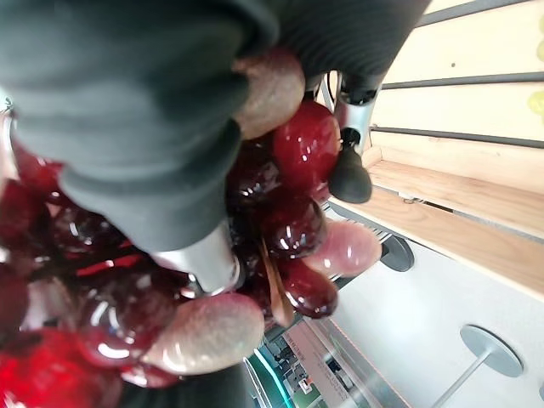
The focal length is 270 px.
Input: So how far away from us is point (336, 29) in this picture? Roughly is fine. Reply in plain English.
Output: It's roughly 70 mm from the lens.
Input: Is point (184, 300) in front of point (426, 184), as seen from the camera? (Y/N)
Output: Y
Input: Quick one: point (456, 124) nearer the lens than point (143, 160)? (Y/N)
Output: N
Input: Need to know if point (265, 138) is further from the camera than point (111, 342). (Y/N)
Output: Y
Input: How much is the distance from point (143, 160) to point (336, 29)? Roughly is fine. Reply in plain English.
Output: Estimated: 60 mm.
